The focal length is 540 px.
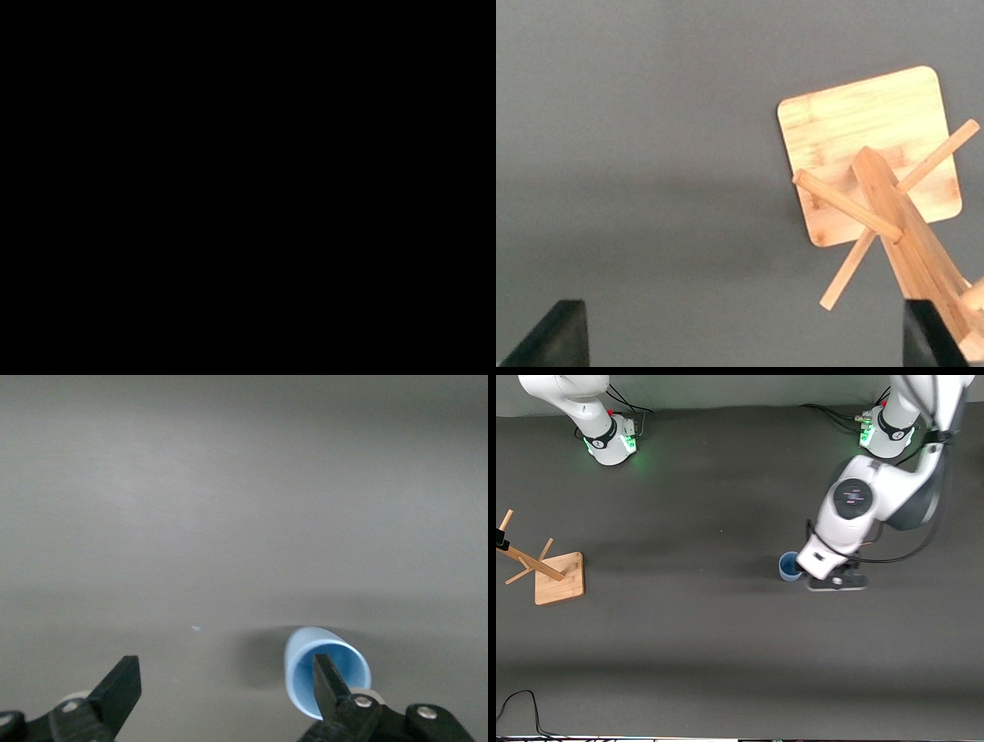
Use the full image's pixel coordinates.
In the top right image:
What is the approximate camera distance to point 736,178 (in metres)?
0.57

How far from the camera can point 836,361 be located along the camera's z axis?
62.3cm

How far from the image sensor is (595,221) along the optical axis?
1.955 ft

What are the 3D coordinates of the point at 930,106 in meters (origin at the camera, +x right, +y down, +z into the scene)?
(0.188, -0.076, 0.519)

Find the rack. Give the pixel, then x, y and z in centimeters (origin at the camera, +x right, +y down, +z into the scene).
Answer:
[905, 210], at (11.1, 1.8, 36.1)

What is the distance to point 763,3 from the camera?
1.692 ft

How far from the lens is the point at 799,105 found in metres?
0.53

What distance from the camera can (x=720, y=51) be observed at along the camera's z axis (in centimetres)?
53.2

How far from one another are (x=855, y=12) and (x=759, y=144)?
16.4cm

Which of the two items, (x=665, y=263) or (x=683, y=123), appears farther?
(x=665, y=263)

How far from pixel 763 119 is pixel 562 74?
21.0 cm

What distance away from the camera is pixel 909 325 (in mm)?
141

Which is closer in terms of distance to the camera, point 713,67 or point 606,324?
point 713,67

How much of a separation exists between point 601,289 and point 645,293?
5.0 centimetres

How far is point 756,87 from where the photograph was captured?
54.0cm

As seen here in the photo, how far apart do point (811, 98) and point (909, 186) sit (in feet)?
0.52

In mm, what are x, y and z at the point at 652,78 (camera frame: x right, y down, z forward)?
(-88, -107, 546)

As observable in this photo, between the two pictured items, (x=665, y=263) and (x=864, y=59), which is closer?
(x=864, y=59)
